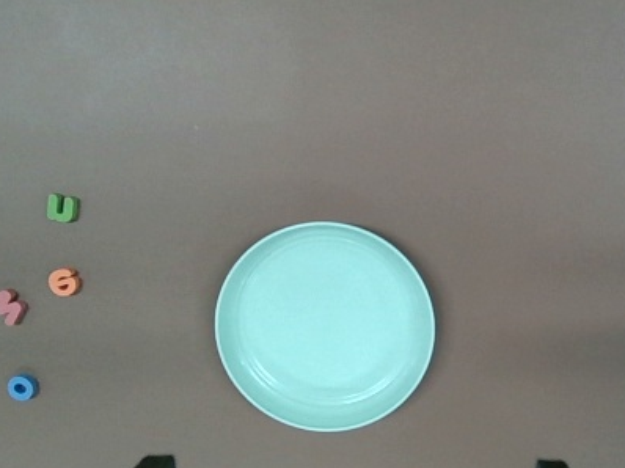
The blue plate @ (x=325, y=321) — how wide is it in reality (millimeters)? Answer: 198 mm
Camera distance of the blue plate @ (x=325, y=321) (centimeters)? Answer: 56.9 cm
